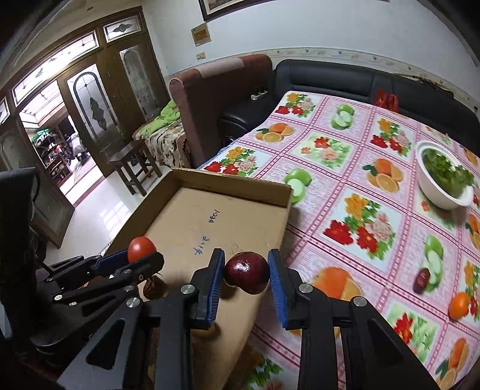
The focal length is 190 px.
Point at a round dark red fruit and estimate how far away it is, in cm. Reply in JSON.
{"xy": [247, 271], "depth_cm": 10.4}
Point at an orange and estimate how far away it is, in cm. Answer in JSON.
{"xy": [382, 165], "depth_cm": 26.2}
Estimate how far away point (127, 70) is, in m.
1.801
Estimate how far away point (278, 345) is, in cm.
13.9
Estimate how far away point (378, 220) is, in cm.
20.3
